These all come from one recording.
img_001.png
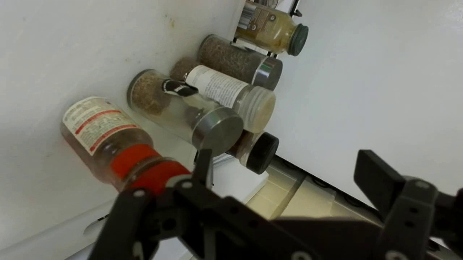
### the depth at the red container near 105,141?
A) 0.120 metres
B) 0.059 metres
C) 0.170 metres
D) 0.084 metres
C

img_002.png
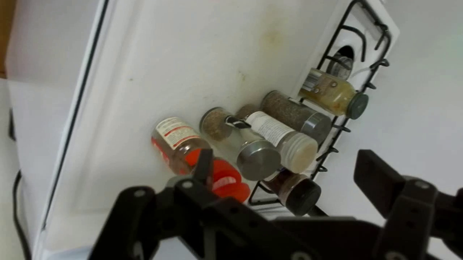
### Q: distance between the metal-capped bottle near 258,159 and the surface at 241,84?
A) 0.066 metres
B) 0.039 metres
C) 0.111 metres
C

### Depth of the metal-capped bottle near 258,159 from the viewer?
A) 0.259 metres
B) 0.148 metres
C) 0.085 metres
A

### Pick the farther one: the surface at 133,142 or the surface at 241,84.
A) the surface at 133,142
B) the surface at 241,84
B

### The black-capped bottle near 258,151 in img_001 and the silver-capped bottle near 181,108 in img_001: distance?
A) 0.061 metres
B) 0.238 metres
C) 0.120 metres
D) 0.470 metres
C

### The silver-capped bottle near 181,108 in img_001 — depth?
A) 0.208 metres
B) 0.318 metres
A

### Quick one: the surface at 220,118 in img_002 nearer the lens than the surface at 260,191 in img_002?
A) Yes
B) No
A

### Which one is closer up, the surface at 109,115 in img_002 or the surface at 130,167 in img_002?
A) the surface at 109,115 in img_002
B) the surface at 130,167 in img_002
A

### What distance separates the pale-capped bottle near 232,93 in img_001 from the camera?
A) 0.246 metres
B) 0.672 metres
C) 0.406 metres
A

